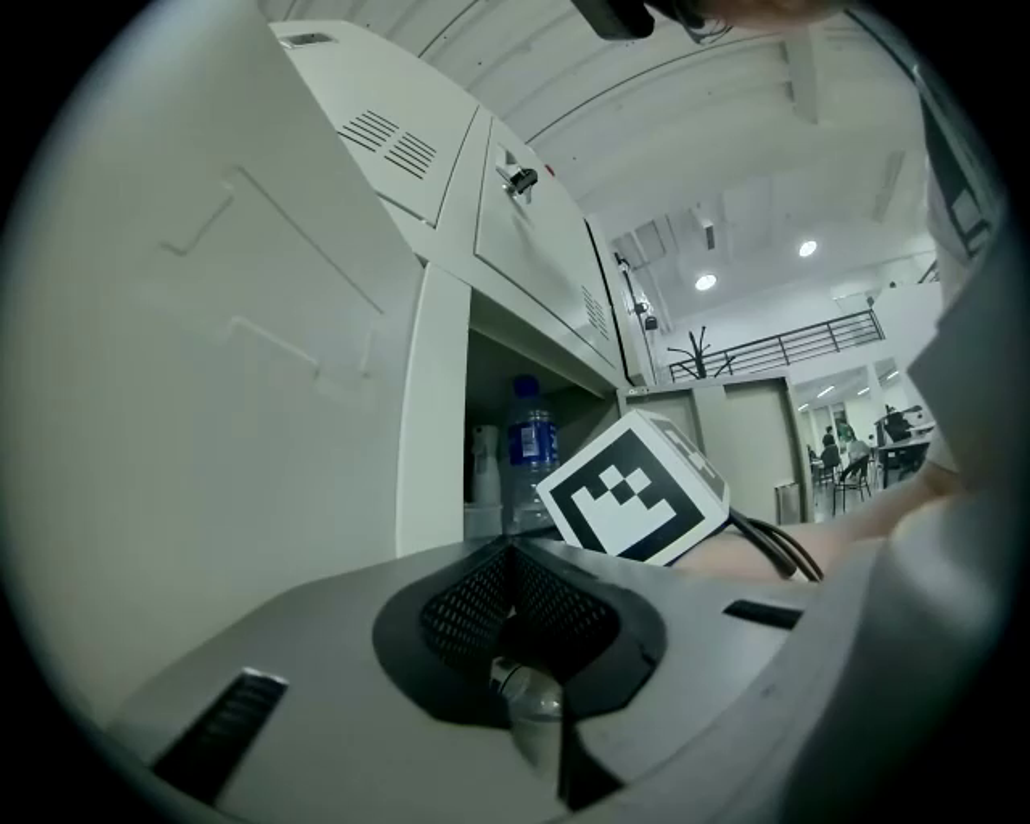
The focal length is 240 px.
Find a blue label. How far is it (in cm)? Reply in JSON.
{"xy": [531, 441], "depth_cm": 27.7}
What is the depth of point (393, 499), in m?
0.078
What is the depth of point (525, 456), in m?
0.276
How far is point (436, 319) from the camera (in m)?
0.110
